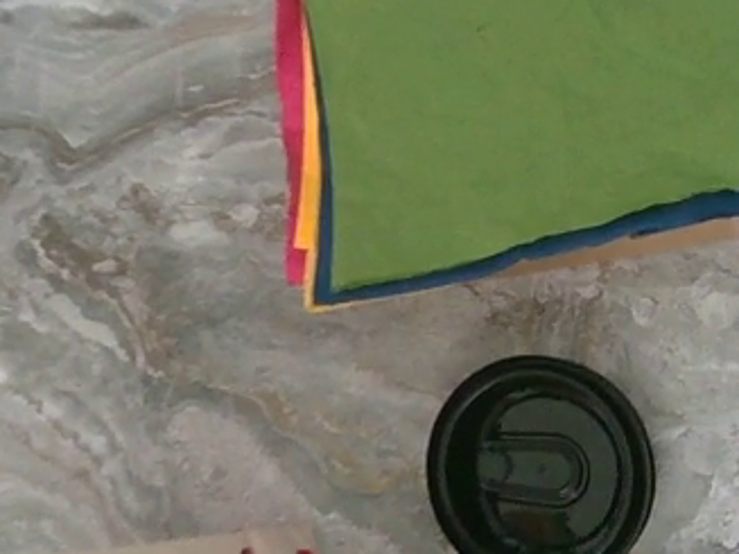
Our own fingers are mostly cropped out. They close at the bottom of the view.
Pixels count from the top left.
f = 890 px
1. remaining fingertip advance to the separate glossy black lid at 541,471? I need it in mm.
211
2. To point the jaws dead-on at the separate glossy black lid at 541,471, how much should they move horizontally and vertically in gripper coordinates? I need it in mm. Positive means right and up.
[+68, -178]
